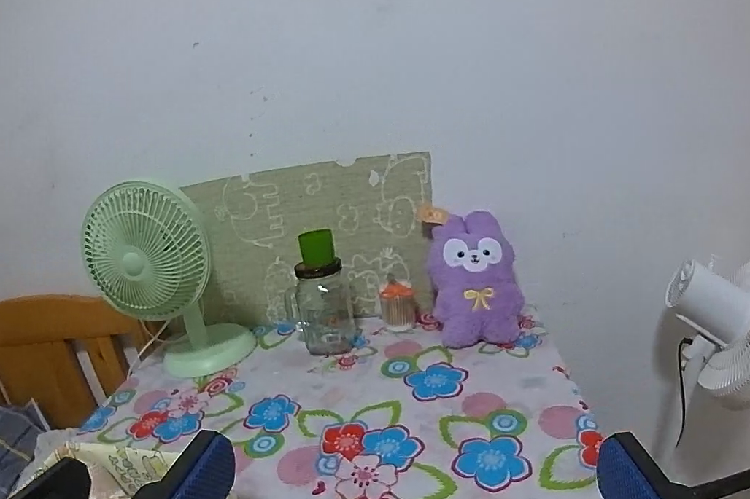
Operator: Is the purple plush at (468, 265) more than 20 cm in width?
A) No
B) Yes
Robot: A
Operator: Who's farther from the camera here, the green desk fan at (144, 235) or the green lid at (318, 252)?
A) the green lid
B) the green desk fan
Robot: A
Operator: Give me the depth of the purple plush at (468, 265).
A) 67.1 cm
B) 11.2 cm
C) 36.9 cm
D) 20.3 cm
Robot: A
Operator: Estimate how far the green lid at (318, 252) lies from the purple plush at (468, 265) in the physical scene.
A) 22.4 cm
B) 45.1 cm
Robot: A
